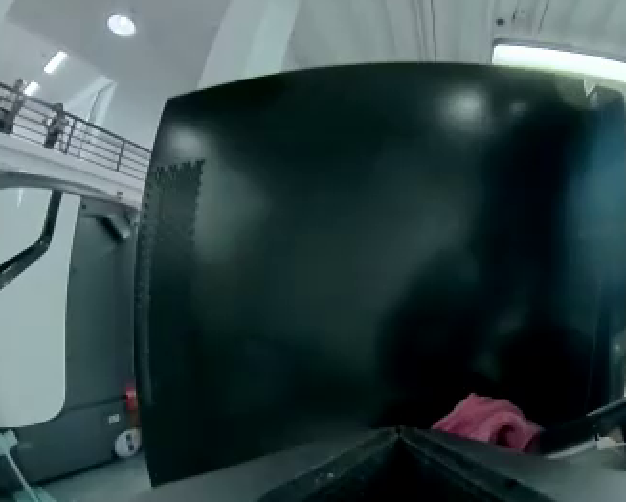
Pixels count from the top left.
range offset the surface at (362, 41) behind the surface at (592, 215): 188 centimeters
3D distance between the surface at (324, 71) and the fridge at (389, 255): 15 centimeters
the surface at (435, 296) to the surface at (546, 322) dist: 7 centimeters
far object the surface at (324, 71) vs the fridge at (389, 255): The surface at (324, 71)
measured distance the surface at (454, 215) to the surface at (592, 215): 10 centimeters
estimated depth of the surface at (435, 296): 16 centimeters
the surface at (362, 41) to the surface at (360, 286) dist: 248 centimeters
